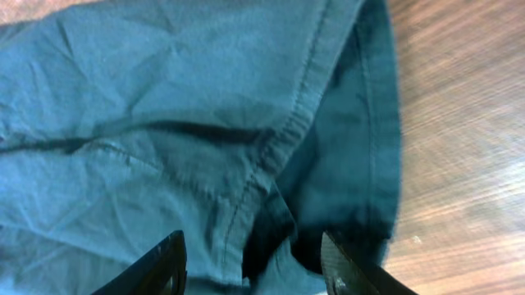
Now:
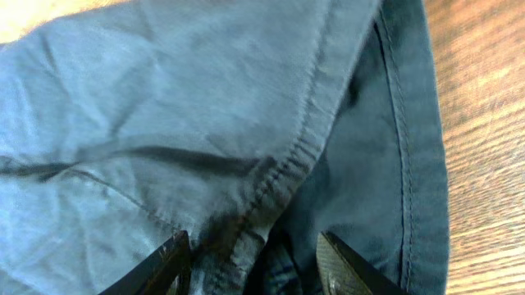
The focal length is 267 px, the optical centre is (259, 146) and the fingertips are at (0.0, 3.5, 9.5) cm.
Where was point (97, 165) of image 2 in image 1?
[118, 138]
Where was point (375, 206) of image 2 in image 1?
[351, 163]
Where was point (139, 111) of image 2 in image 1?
[153, 91]
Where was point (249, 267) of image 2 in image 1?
[256, 211]
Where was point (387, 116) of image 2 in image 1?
[361, 95]
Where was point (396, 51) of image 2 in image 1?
[369, 45]
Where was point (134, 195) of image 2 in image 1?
[155, 162]
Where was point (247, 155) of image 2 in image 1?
[250, 127]
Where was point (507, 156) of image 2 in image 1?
[445, 124]
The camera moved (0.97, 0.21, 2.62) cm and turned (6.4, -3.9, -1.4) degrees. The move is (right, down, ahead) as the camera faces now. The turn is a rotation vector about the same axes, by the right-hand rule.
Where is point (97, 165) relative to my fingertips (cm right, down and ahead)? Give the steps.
Same point in image 1: (118, 138)
Lens distortion: small
Corrected for the turn = (118, 138) rotated by (-6.4, 3.9, 1.4) degrees = (140, 165)
Shift in x = 140 - 97 = 43 px
Pixels from centre = 140 - 259 = -119 px
Depth = (focal length * move right - pixels from centre * move ahead) / shift = (267 * 0.97 - (-119) * 2.62) / 43 = (258.99 - (-311.78)) / 43 = 570.77 / 43 = 13.3 cm
Right of the camera = (x - centre x) * depth / focal length = (97 - 259) * 13.3 / 267 = -8.1 cm
Down from the camera = (y - centre y) * depth / focal length = (165 - 146) * 13.3 / 267 = 0.9 cm
Offset = (right, down, depth) - fingertips = (-8.1, 0.9, 13.3) - (0.0, 3.5, 9.5) = (-8.1, -2.6, 3.8) cm
Between the fingers? no
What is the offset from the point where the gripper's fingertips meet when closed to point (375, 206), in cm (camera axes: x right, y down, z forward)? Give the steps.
Same point in image 1: (351, 163)
Lens distortion: small
Corrected for the turn = (351, 163) rotated by (-6.4, 3.9, 1.4) degrees = (373, 197)
Shift in y = 197 - 206 = -9 px, too small to triangulate
Depth by eye ~ 9.8 cm
Right of the camera = (x - centre x) * depth / focal length = (375 - 259) * 9.8 / 267 = 4.3 cm
Down from the camera = (y - centre y) * depth / focal length = (206 - 146) * 9.8 / 267 = 2.2 cm
Offset = (right, down, depth) - fingertips = (4.3, 2.2, 9.8) - (0.0, 3.5, 9.5) = (4.3, -1.3, 0.3) cm
Between the fingers? maybe
